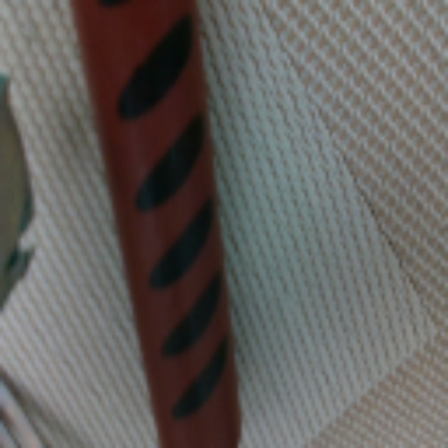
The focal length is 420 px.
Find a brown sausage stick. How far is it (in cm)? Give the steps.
Location: (173, 229)
Endpoints: (122, 227), (216, 217)
Size in pixels = sqrt((216 - 122)^2 + (227 - 217)^2) = 95 px
Real size ≈ 1.5 cm
Distance from the camera = focal length * real size / size in pixels = 420 * 1.5 / 95 = 6.6 cm
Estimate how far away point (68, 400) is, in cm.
9.7
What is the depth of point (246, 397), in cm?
10.1
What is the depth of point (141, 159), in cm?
6.2
